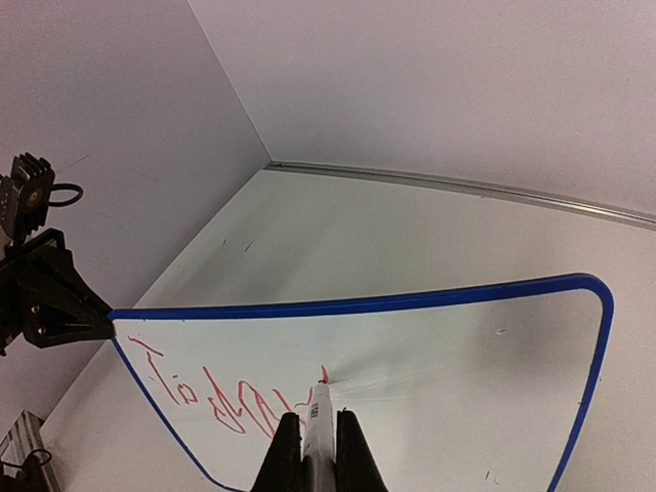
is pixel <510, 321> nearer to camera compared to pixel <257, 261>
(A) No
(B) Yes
B
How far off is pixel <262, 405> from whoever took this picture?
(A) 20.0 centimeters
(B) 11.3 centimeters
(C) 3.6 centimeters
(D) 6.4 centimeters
A
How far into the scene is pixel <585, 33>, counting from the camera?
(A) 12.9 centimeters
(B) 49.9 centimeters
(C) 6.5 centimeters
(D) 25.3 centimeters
D
